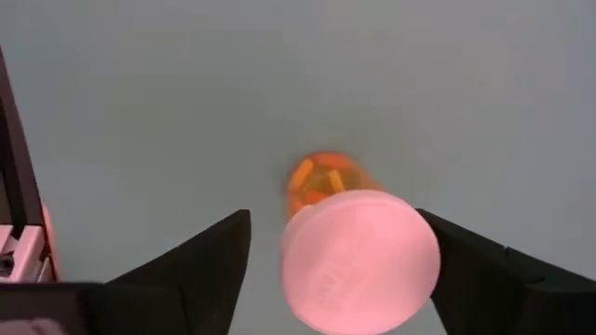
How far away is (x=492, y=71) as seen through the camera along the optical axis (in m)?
0.139

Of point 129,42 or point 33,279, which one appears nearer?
point 129,42

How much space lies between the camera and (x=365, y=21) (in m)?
0.127

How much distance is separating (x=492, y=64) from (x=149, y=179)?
167 mm

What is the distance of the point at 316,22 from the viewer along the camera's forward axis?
0.409ft

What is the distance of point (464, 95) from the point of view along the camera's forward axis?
5.55 inches

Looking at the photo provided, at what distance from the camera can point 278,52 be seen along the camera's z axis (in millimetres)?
127

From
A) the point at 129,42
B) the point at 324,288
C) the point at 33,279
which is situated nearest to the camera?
the point at 324,288

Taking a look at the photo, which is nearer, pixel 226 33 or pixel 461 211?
pixel 226 33

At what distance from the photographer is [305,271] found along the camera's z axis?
8.1 cm

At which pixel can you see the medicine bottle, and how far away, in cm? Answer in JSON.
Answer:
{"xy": [358, 256], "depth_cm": 8.0}

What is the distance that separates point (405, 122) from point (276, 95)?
0.062 meters

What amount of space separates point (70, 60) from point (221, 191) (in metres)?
0.080

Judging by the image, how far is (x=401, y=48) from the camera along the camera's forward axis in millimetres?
132

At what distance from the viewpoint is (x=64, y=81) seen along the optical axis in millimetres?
121

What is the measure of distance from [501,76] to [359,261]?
0.121 meters

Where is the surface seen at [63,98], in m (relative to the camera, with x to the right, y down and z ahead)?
(-0.097, -0.029, 0.123)

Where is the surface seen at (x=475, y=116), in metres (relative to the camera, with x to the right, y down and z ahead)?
(0.085, -0.025, 0.145)
